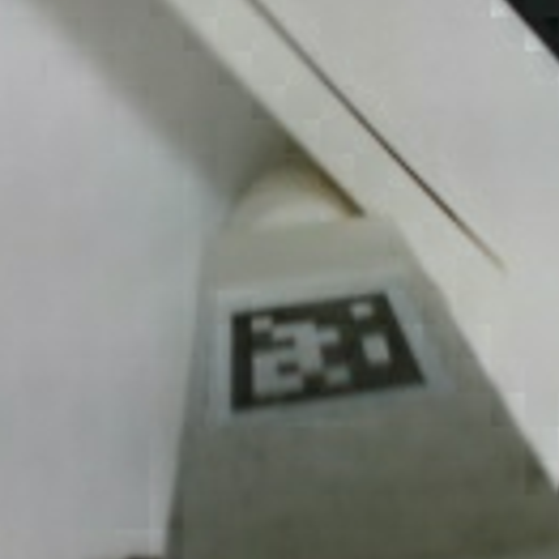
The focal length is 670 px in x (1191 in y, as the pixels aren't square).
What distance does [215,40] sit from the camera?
0.104m

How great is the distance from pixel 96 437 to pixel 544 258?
0.292ft

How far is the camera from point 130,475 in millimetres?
141

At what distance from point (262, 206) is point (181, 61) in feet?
0.082

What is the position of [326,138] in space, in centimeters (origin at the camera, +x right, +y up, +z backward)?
(0.8, 1.3, -10.7)

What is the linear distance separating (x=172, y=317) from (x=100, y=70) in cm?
3.1

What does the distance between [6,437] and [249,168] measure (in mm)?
58

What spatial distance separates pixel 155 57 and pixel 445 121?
0.186 ft

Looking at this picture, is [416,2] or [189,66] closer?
[416,2]

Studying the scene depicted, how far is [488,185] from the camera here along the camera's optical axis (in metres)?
0.109

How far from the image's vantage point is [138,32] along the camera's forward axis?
13.0 centimetres

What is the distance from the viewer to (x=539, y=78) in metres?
0.107

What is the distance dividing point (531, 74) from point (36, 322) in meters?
0.097

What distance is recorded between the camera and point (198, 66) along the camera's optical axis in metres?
0.131

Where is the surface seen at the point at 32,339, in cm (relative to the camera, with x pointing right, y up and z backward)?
(-5.0, -0.7, -13.7)

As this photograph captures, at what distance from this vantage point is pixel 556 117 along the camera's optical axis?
0.355 feet

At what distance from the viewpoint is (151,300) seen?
0.449ft

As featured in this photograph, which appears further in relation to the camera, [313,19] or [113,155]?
[113,155]

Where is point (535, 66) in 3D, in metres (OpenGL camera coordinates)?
(0.041, 0.019, -0.107)

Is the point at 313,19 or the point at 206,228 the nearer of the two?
the point at 313,19

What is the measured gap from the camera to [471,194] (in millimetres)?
109
